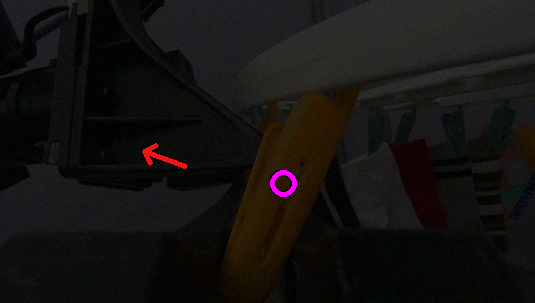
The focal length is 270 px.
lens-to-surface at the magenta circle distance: 7.0cm
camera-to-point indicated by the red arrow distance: 11.8cm
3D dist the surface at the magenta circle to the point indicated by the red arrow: 7.5cm
